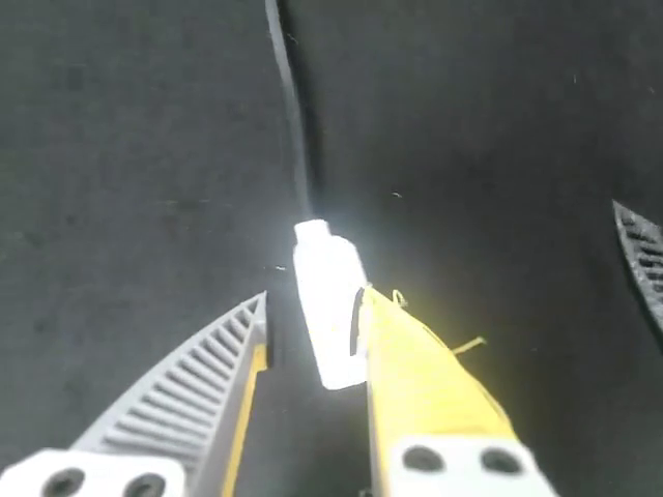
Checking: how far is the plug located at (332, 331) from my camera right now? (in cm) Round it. 15
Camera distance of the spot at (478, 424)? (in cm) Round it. 8
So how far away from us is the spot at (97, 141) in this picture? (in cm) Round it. 17
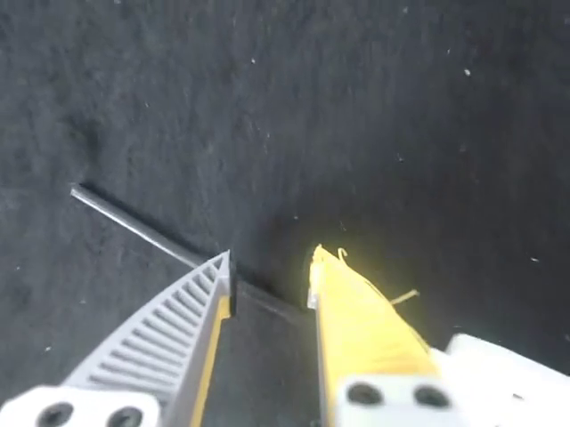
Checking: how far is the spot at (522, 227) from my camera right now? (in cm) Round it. 14
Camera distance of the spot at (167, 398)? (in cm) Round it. 7
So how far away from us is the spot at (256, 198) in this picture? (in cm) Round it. 14
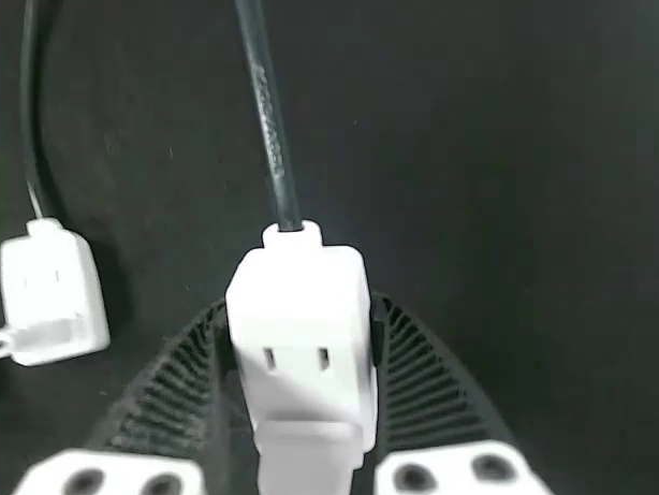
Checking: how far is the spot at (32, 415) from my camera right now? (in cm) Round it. 20
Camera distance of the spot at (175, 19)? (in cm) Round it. 22
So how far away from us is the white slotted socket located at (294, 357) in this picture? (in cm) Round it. 11
